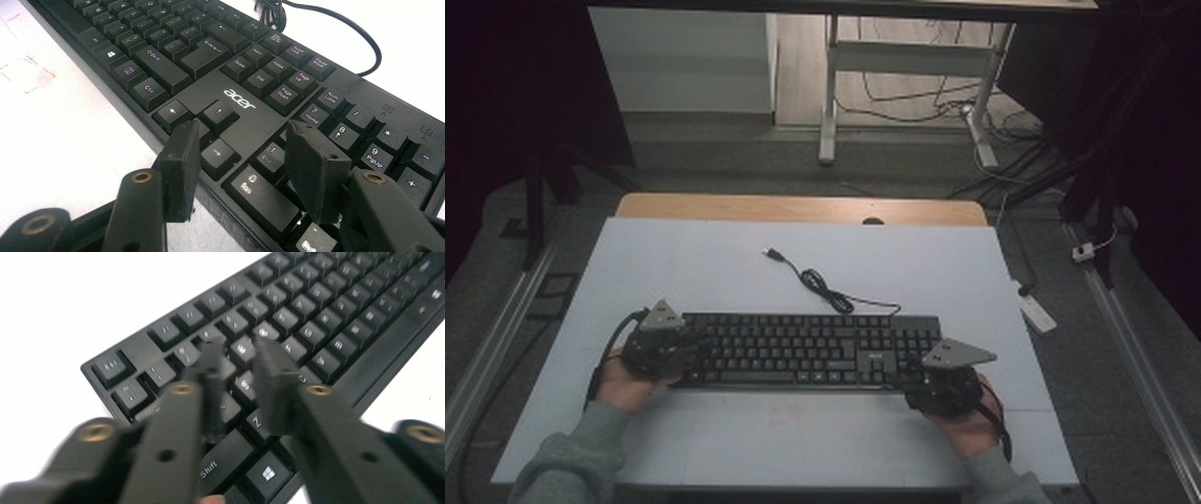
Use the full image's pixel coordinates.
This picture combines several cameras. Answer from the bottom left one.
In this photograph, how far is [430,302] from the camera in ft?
0.55

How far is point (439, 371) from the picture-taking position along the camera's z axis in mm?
163

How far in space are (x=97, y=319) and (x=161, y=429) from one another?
0.455ft

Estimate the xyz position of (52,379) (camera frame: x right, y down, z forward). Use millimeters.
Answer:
(-107, 1, 143)

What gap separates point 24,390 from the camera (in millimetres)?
138

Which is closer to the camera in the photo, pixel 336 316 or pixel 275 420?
pixel 275 420

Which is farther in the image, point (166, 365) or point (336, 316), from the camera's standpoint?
point (336, 316)

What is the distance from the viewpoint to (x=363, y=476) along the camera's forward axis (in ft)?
0.15

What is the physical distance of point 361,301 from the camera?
16.1 cm

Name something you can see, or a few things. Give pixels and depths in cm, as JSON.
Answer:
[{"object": "keyboard", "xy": [294, 330], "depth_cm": 15.1}]

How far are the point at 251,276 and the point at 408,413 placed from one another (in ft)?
0.46

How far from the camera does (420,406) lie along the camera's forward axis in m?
0.15

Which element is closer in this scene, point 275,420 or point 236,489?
point 275,420

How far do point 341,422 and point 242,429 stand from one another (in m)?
0.06

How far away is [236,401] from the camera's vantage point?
0.415 feet

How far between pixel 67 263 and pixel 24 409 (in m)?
0.13

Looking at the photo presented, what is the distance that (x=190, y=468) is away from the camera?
0.05 m

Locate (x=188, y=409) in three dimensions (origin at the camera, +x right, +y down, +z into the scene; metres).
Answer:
(-0.011, 0.010, 0.070)
